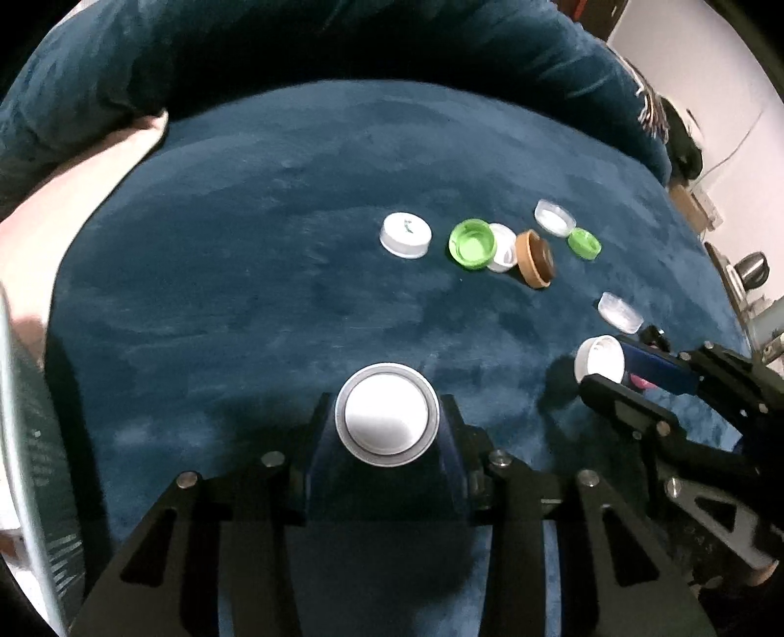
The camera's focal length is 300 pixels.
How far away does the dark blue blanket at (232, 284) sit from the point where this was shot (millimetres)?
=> The depth is 152 millimetres.
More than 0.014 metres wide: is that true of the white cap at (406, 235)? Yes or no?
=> yes
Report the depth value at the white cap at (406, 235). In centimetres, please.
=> Somewhere near 17.5 centimetres.
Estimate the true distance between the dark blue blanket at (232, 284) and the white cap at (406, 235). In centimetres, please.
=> Best guess: 10.5 centimetres.
